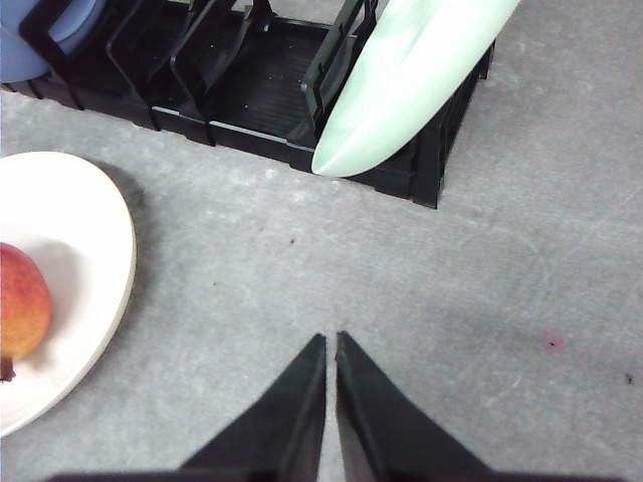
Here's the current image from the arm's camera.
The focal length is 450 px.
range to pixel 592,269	25.1 centimetres
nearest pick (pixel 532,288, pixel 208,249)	Pixel 532,288
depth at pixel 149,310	29.0 centimetres
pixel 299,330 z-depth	26.6 centimetres
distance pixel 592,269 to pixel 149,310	26.3 centimetres
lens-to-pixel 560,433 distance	22.2 centimetres
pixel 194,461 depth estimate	7.0 centimetres
